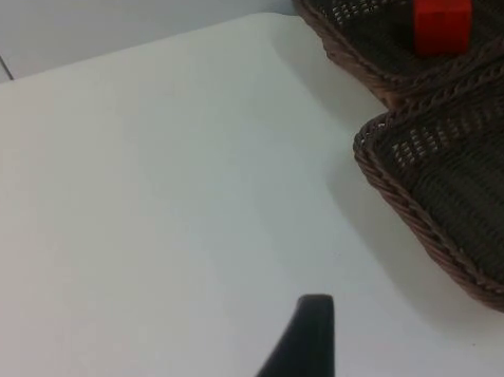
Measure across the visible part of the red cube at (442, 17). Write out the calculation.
Actual size ~ 5.1 cm
Opposite edges: (413, 17), (470, 17)
Size in the image = 470 - 413 = 57 px
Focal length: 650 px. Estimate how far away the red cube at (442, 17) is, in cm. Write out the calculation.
Depth = focal length * actual size / size in the image = 650 * 5.1 / 57 = 58.2 cm
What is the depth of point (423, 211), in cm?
45.3
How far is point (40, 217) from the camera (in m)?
0.56
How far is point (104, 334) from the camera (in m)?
0.48
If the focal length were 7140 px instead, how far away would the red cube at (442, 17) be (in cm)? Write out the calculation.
Depth = focal length * actual size / size in the image = 7140 * 5.1 / 57 = 638.8 cm
